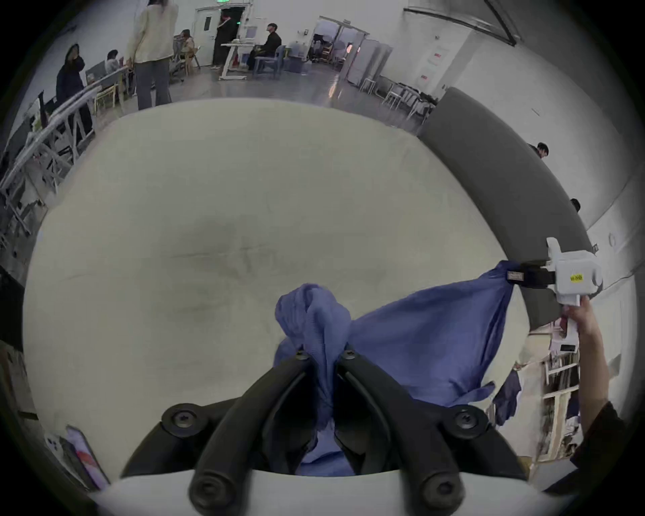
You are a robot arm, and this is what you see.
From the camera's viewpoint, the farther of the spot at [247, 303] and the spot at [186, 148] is the spot at [186, 148].
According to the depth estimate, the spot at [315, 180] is 48.9 cm from the camera.
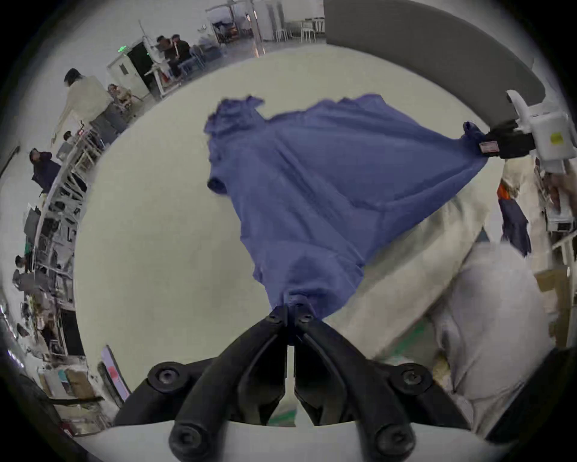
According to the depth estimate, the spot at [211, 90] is 54.3 cm from the camera.
